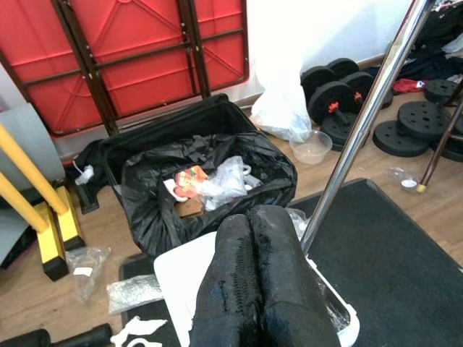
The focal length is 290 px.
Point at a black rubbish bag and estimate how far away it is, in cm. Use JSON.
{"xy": [158, 229], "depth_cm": 75.3}
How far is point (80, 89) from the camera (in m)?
1.050
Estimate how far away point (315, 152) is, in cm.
124.4
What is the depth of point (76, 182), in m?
1.150
